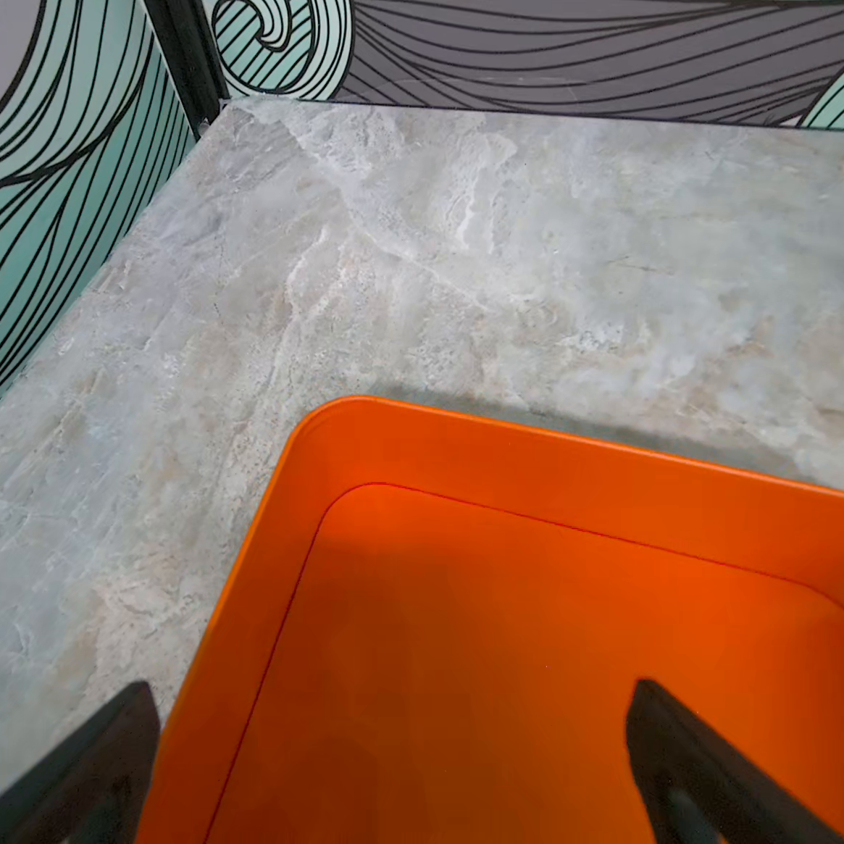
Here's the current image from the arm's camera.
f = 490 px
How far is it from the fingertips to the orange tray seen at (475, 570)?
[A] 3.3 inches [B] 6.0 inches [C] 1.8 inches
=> [A] 3.3 inches
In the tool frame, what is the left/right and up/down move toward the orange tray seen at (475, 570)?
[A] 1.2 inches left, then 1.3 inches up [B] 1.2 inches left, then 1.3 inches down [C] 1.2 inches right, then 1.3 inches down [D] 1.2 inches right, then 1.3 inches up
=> [C] 1.2 inches right, then 1.3 inches down
